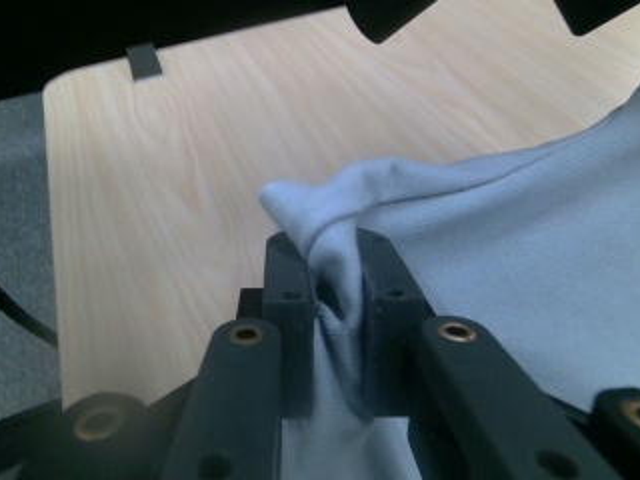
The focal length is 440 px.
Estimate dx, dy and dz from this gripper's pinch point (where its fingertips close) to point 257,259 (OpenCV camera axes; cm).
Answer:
(-2.9, 0.2, 8.6)

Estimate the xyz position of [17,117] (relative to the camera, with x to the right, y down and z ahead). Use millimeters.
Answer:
(-1013, -412, 1367)

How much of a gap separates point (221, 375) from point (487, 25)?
36.1 centimetres

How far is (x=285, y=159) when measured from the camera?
0.241 meters

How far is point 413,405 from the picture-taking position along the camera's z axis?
0.251 ft

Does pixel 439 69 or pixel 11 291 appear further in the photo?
pixel 11 291

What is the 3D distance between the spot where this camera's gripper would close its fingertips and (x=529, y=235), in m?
0.056

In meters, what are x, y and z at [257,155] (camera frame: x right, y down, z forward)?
(-0.036, -0.048, 0.244)

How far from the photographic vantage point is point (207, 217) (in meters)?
0.214

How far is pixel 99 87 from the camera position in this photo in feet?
0.949

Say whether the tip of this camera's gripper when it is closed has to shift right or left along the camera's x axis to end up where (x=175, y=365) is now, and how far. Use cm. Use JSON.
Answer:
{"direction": "left", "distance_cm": 5.6}

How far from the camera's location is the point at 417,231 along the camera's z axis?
115 mm

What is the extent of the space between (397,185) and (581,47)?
0.926 feet

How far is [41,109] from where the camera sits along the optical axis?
1396mm

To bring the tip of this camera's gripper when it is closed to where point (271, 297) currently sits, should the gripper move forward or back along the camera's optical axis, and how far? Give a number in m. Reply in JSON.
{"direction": "back", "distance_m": 0.035}

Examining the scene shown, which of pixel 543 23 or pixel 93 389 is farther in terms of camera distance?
pixel 543 23

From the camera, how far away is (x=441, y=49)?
1.038 ft

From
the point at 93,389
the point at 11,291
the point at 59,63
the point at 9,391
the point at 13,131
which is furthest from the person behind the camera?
the point at 13,131

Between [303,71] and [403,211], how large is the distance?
0.710 feet

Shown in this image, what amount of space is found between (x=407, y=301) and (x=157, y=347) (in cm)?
12.7

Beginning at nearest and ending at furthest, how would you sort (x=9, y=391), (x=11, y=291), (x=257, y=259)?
(x=257, y=259), (x=9, y=391), (x=11, y=291)

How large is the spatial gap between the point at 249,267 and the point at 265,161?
7.2cm

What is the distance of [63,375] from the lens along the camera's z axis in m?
0.161

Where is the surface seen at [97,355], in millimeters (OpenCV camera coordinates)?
(-89, 46, 166)

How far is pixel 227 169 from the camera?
0.237 metres

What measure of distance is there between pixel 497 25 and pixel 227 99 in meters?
0.214

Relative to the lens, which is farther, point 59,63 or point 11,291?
point 59,63
